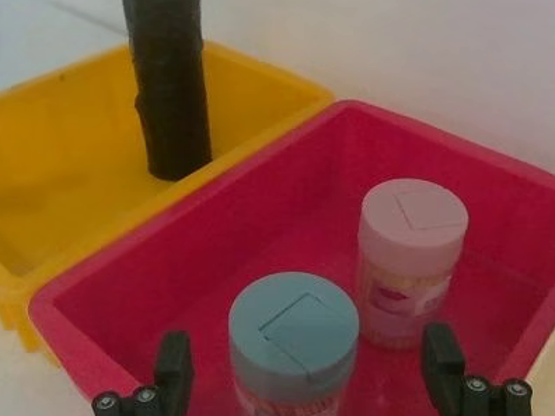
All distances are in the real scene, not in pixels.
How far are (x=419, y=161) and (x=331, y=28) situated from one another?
15.1cm

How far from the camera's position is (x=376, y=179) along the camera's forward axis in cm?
37.7

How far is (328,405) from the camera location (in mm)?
211

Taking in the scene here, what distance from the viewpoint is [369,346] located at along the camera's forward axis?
0.984ft

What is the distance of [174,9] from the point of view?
0.330 meters

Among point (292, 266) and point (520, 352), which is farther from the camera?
point (292, 266)

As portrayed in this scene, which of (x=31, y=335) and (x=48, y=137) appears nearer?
(x=31, y=335)

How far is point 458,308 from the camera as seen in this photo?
1.049 ft

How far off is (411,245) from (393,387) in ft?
0.271

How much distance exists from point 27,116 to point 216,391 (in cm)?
24.1

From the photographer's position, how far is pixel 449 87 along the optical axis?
39.6cm

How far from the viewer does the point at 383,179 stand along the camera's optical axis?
1.221ft

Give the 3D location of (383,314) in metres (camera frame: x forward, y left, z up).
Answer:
(0.279, -0.053, -0.054)

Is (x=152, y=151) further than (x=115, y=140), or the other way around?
(x=115, y=140)

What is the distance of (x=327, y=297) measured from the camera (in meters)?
0.216

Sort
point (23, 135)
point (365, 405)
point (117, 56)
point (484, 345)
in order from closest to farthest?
point (365, 405)
point (484, 345)
point (23, 135)
point (117, 56)

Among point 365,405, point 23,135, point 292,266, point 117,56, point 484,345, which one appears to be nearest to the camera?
point 365,405

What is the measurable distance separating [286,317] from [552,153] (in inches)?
10.02

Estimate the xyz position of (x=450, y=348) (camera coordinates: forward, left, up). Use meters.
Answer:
(0.157, -0.050, -0.040)

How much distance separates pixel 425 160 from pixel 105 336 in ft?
0.696

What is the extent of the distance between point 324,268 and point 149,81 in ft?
0.542

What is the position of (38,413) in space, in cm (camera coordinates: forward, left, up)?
(27.1, 11.8, -10.2)

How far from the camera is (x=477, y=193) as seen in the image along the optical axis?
1.081ft
